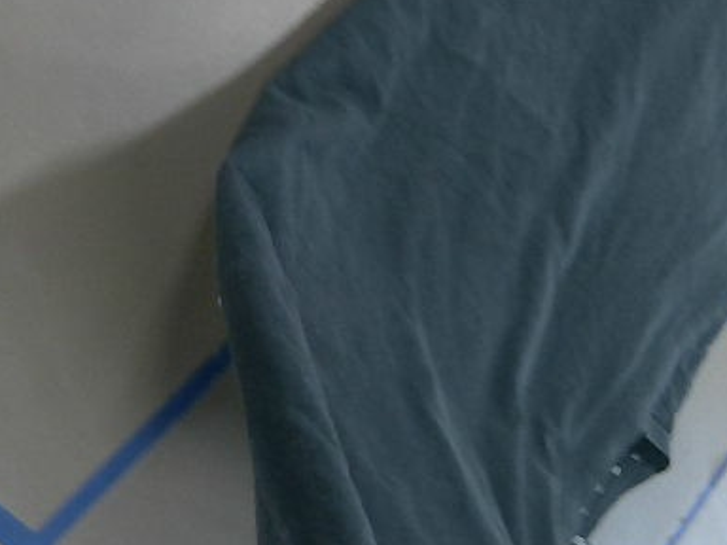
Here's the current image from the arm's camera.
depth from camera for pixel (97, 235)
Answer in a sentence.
I'd estimate 30.7 cm.
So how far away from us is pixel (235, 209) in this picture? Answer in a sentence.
Pixel (235, 209) sits about 31.7 cm away.
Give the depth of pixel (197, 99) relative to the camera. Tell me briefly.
Around 32.2 cm.
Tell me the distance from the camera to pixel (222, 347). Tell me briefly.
34.6 cm from the camera.
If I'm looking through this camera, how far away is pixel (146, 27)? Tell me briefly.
Somewhere near 30.6 cm.
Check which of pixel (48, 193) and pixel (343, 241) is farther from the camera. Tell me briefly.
Farther: pixel (343, 241)
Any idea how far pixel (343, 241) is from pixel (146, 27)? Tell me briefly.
11.4 cm or so.
